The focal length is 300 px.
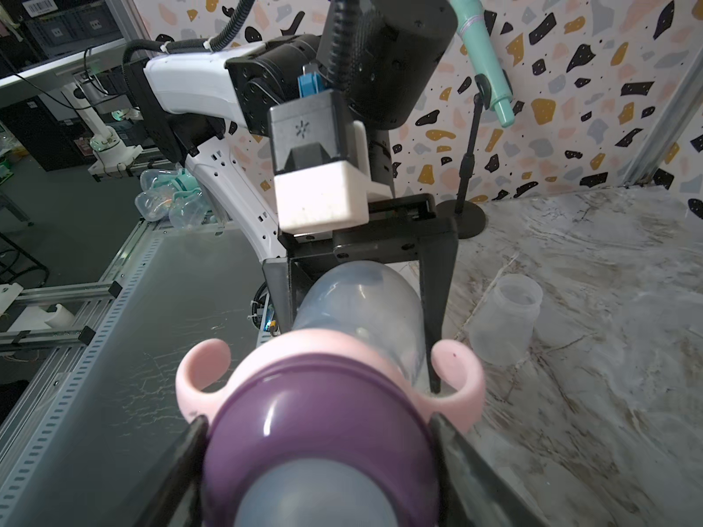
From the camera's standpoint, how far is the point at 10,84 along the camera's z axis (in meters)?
0.522

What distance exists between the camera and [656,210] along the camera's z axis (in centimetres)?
67.1

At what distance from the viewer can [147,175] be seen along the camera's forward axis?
2.713 ft

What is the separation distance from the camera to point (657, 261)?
58.7 centimetres

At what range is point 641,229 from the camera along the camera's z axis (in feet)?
2.104

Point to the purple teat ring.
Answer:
[315,410]

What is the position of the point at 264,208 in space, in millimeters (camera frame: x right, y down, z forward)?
(-134, -78, 437)

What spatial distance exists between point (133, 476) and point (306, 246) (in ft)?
1.567

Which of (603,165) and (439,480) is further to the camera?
(603,165)

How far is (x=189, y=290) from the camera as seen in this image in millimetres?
634

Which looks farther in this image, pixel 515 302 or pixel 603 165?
pixel 603 165

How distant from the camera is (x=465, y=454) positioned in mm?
78

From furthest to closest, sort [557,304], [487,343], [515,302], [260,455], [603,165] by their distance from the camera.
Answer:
[603,165]
[557,304]
[487,343]
[515,302]
[260,455]

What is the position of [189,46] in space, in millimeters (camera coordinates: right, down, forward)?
(-174, -217, 298)

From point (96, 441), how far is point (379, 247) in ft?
1.910

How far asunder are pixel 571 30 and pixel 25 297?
4.231ft

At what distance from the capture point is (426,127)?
676 mm

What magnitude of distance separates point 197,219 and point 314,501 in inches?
32.93
